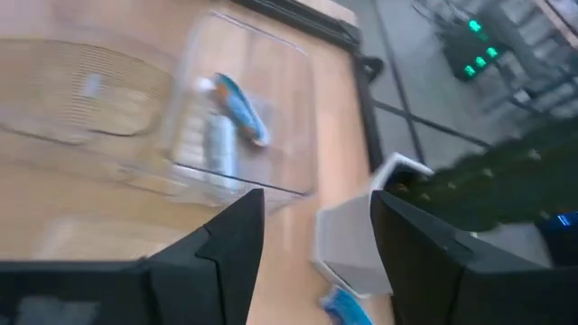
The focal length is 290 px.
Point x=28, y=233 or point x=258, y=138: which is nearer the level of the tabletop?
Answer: point x=28, y=233
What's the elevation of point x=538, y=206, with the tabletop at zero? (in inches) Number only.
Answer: 9.6
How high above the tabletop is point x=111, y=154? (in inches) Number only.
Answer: 3.8
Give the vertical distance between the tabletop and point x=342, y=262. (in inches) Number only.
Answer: 2.2
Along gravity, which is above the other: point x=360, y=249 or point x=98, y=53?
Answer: point x=360, y=249
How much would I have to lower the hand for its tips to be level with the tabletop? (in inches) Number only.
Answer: 9.7
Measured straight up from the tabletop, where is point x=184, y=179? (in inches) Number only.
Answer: 3.9
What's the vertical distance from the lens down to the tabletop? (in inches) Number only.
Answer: 13.2
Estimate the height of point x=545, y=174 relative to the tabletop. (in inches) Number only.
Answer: 10.2
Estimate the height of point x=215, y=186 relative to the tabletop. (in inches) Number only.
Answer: 3.7
